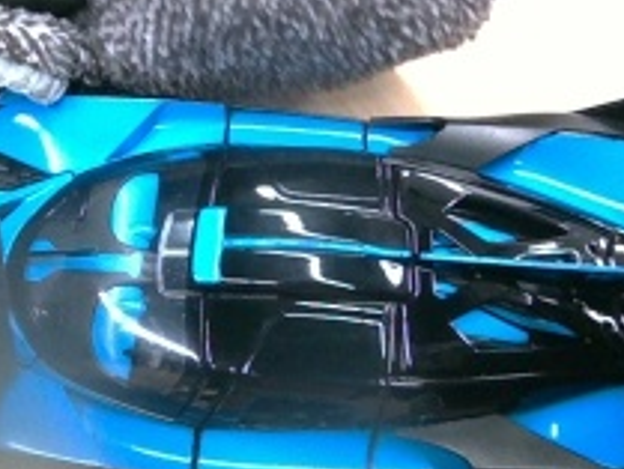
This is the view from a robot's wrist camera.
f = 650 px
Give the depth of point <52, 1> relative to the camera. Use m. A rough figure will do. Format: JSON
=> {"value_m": 0.10}
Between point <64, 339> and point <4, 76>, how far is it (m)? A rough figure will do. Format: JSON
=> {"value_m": 0.04}
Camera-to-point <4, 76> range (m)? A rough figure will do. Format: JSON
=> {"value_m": 0.10}
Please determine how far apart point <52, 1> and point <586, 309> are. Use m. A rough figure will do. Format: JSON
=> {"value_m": 0.09}
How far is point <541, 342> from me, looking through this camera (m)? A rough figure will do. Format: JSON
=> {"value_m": 0.09}
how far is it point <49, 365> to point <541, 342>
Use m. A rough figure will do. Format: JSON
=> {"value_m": 0.07}
